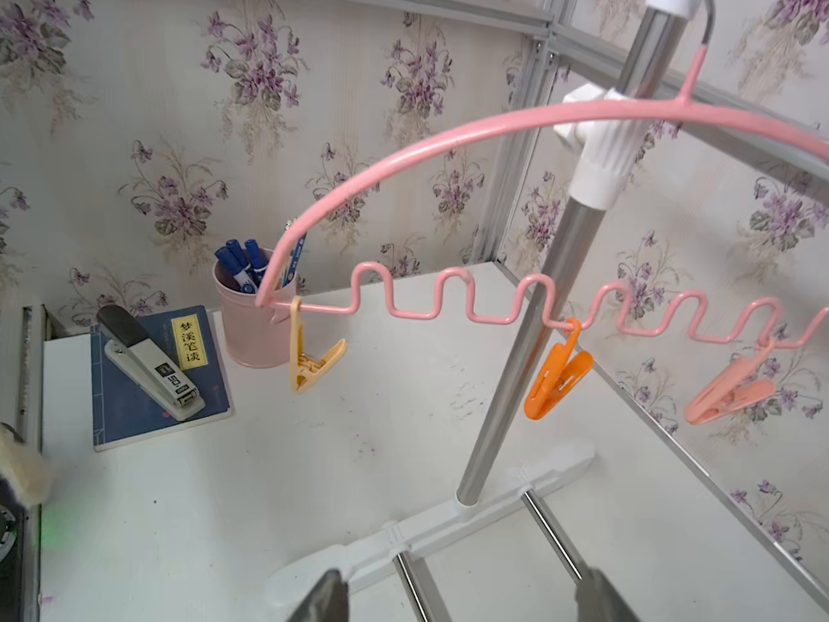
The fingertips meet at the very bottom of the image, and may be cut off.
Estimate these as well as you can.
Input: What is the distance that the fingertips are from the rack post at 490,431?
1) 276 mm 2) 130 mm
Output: 1
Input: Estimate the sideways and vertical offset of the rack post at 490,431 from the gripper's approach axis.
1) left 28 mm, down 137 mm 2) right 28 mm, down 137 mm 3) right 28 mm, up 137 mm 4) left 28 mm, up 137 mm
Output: 2
